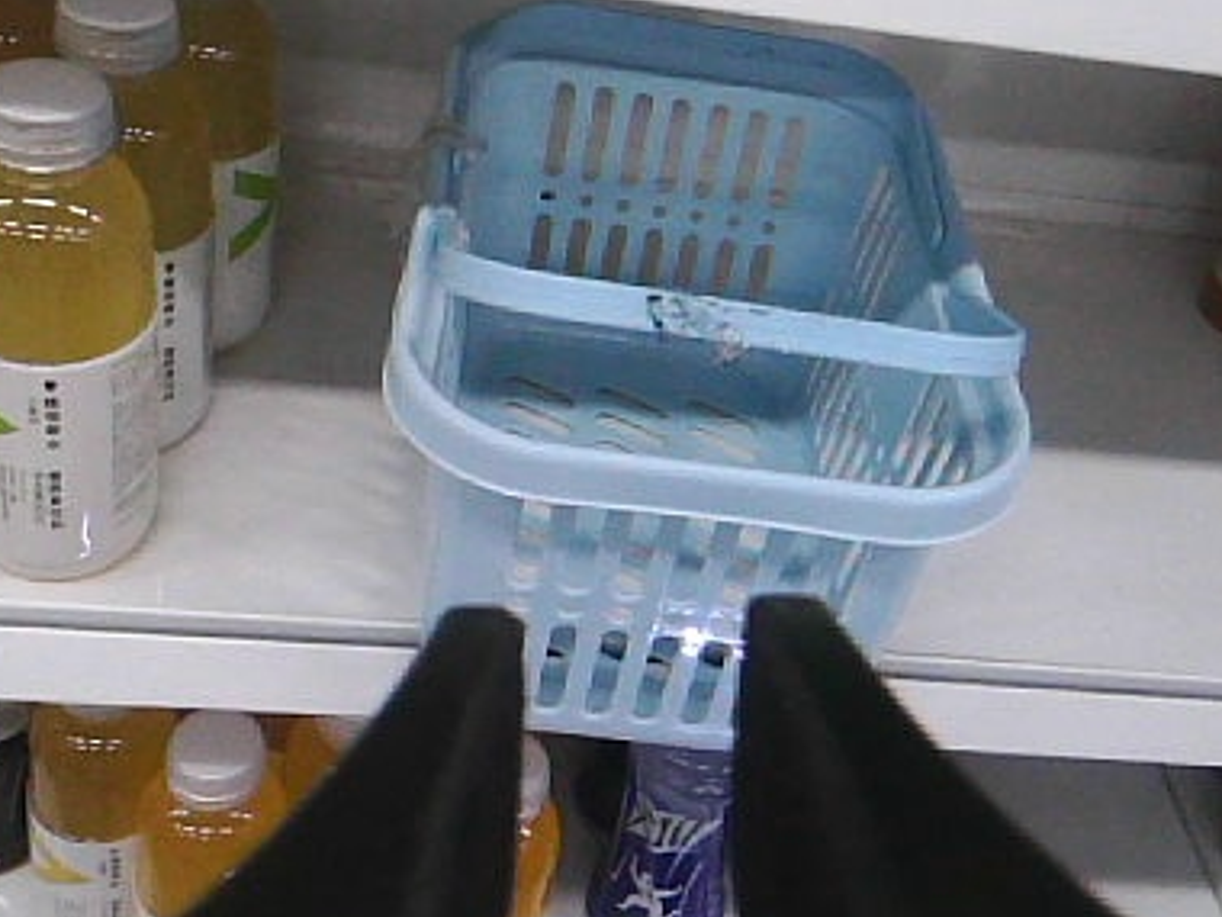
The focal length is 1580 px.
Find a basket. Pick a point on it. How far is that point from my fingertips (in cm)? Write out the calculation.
Where the fingertips would meet: pixel (638, 713), depth ~ 12.0 cm
Basket: pixel (673, 555), depth ~ 48.5 cm
Forward = object depth - fingertip depth = 48.5 - 12.0 = 36.5 cm
Right of the fingertips ~ 1.2 cm
Down from the fingertips ~ 4.2 cm
Straight-line distance = sqrt(forward**2 + right**2 + down**2) = sqrt(36.5**2 + 1.2**2 + 4.2**2) = 36.8 cm
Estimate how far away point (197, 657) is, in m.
0.563
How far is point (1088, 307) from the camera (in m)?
0.838
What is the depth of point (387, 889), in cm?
7.8
